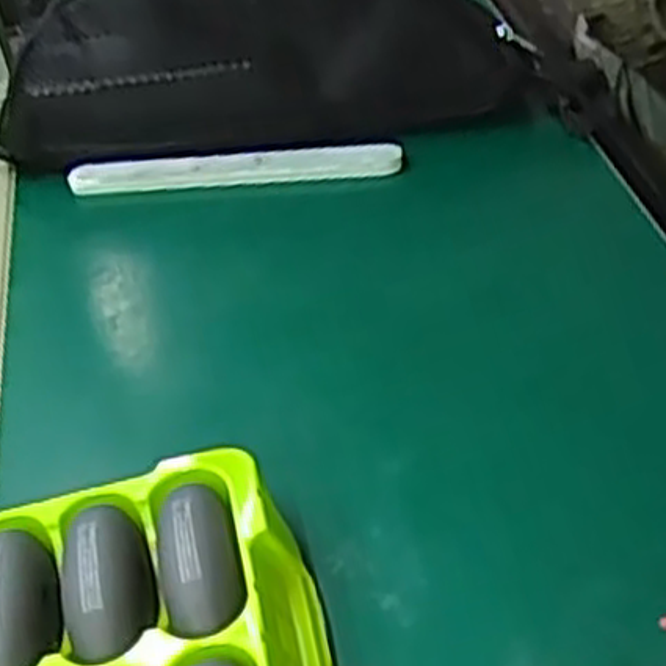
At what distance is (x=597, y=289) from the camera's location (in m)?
0.509

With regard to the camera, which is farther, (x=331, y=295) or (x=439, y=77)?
(x=439, y=77)

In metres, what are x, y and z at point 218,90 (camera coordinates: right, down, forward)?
(-0.060, -0.127, 0.622)

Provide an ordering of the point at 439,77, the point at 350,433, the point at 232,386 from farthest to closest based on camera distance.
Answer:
1. the point at 439,77
2. the point at 232,386
3. the point at 350,433

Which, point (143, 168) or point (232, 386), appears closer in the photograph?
point (232, 386)

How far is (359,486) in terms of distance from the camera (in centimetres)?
41.9

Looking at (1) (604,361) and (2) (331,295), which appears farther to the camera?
(2) (331,295)

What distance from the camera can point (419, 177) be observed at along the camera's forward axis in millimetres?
596

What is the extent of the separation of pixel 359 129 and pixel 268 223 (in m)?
0.075

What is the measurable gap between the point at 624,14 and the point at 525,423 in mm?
1179

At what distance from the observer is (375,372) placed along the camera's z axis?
0.476 m

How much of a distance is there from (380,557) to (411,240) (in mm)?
205

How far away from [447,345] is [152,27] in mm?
254

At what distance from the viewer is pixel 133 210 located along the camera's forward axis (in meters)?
0.630

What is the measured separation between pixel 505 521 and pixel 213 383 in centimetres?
15.0

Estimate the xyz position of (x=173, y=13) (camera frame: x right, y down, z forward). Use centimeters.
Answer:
(-8.2, -16.3, 61.1)

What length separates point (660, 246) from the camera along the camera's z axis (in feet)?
1.708

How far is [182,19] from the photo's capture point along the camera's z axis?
2.000ft

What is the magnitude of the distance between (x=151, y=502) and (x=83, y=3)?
32.4cm

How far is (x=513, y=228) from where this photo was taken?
56.0cm

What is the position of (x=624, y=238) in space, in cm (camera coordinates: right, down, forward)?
(13.5, -4.3, 53.4)

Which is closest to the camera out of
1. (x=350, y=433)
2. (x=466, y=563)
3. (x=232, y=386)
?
(x=466, y=563)

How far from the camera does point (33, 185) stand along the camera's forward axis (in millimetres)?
646
